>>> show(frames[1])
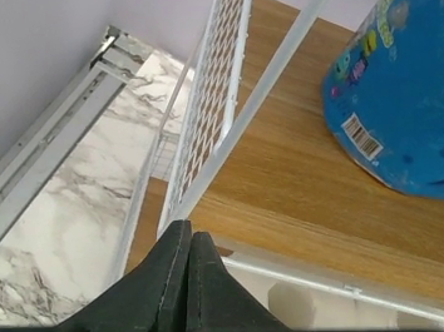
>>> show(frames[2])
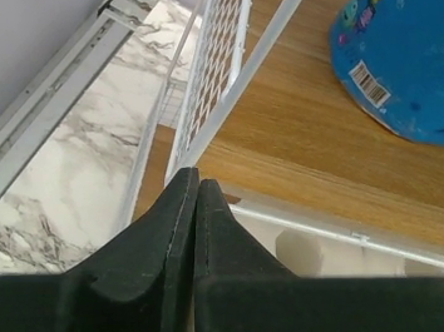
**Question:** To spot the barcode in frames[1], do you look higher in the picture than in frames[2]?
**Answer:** No

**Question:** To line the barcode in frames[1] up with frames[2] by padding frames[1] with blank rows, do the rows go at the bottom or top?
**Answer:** Bottom

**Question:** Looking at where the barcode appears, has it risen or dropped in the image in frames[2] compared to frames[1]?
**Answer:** Risen

